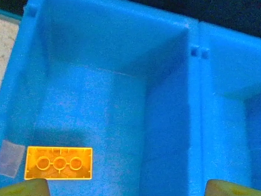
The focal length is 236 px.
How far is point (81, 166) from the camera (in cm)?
23.7
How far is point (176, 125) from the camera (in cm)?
20.7
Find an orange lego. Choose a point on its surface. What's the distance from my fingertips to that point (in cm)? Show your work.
Where the fingertips would meet: at (126, 192), depth ~ 9.3 cm
Orange lego: at (59, 162), depth ~ 23.6 cm
Forward = object depth - fingertip depth = 23.6 - 9.3 = 14.3 cm
Right of the fingertips ~ -6.5 cm
Down from the fingertips ~ 2.3 cm
Total distance = sqrt(forward**2 + right**2 + down**2) = sqrt(14.3**2 + (-6.5)**2 + 2.3**2) = 15.9 cm
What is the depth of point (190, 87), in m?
0.198
